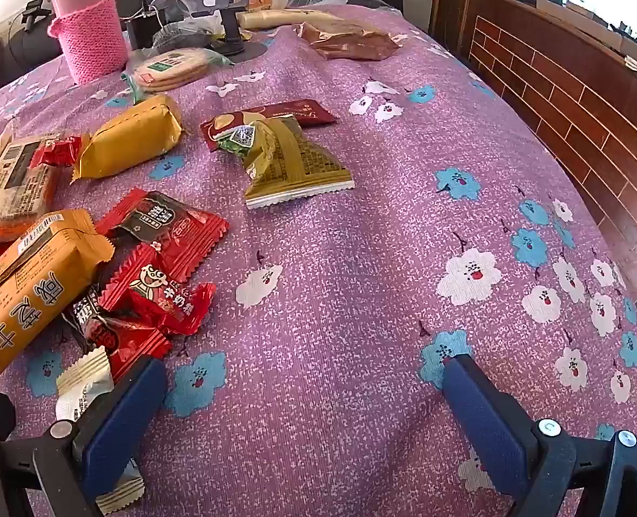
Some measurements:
Determine whether the spot at pixel (437, 392) is positioned at a distance of less than 5.5 centimetres from the camera.
nope

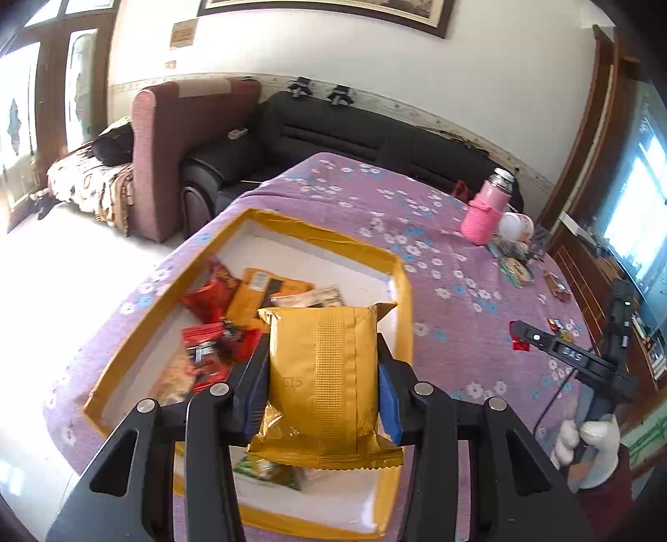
Determine whether the spot at pixel (523, 277) is positioned at a distance of less than 20 centimetres from the camera.
nope

